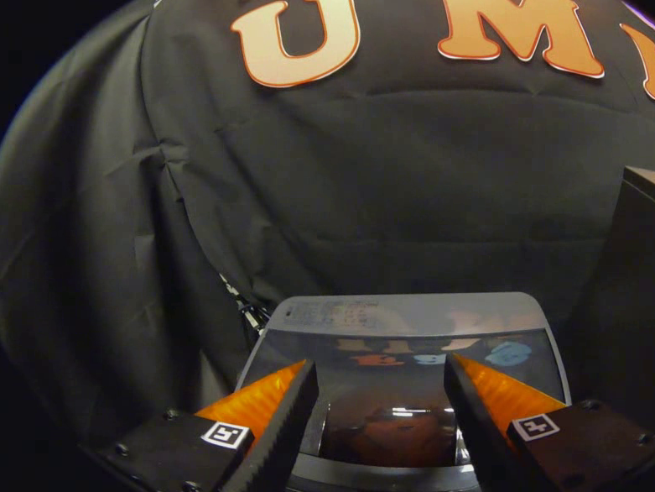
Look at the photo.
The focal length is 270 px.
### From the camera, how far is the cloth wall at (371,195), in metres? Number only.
0.536

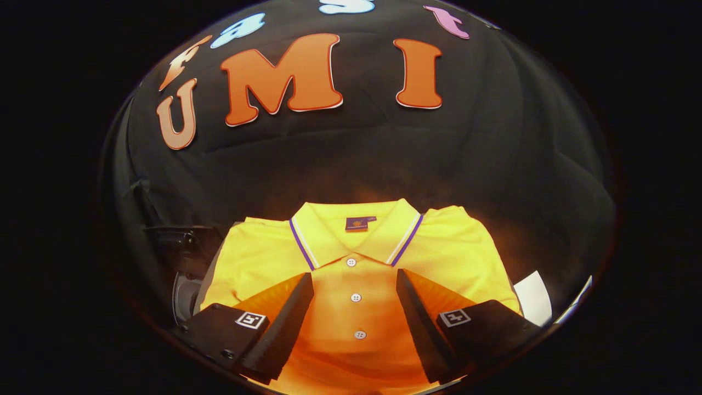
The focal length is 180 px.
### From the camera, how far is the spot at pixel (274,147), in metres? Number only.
0.473

